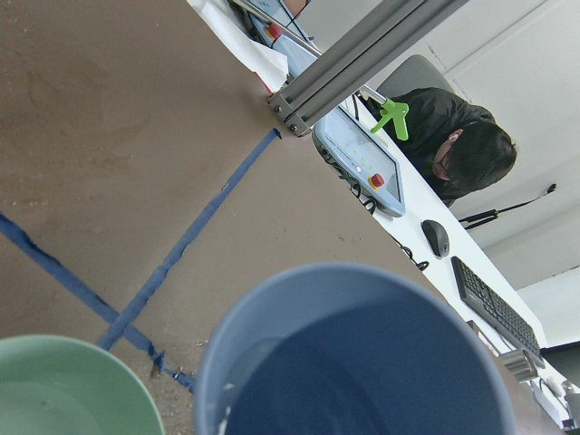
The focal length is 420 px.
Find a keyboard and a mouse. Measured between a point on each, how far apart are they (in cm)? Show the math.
Keyboard: at (476, 294), depth ≈ 107.2 cm
Mouse: at (436, 235), depth ≈ 105.9 cm
Offset in the image plane ≈ 18.5 cm
Depth offset = 107.2 − 105.9 = 1.3 cm
Straight-line distance = √(offset in the image plane² + depth offset²) = √(18.5² + 1.3²) = 18.5 cm
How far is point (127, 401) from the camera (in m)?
0.217
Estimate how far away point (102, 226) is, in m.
0.298
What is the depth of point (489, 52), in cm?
210.5
